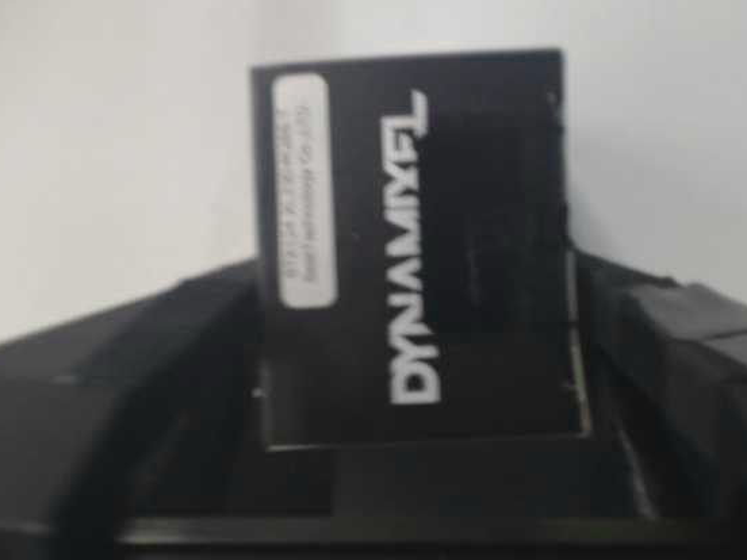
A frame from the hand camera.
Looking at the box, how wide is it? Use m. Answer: 0.046
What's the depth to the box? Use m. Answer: 0.131
